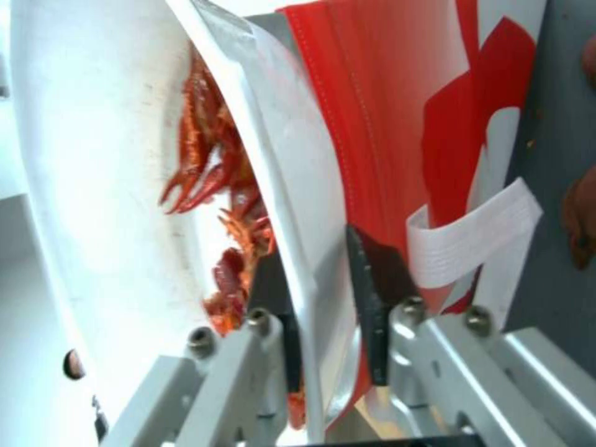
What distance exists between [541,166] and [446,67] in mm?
201

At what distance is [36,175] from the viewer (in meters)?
0.168

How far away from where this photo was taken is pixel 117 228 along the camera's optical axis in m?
0.190

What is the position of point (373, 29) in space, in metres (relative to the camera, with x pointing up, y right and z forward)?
(0.086, 0.045, 0.179)

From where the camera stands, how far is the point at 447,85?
222mm

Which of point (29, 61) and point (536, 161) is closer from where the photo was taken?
point (29, 61)

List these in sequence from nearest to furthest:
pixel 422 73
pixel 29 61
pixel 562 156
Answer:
pixel 29 61, pixel 422 73, pixel 562 156

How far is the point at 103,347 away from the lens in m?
0.185

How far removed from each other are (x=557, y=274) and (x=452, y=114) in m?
0.224

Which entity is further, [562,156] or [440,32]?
[562,156]

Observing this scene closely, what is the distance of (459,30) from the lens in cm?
22.2

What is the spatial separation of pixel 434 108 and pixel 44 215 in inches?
10.10

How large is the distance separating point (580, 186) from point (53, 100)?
408 mm

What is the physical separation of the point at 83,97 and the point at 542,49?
1.341 ft

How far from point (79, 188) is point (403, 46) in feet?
0.689

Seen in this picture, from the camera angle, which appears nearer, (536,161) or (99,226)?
(99,226)

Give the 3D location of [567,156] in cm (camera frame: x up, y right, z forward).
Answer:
(5.3, 28.1, 31.3)

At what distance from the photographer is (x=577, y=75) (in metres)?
0.295

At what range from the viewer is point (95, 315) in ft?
0.610

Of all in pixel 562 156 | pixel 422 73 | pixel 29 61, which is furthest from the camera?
pixel 562 156

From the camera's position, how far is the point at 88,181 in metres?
0.180

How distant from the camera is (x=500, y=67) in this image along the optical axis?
0.836ft

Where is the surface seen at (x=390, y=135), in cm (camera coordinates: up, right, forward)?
(4.1, 5.7, 18.6)
